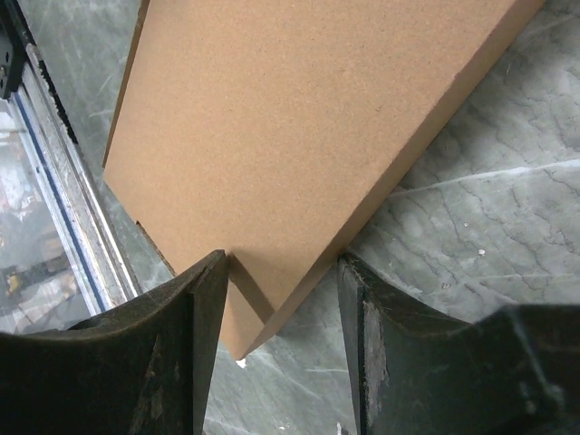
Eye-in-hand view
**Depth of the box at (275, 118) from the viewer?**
4.8 in.

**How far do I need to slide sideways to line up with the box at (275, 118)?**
0.2 in left.

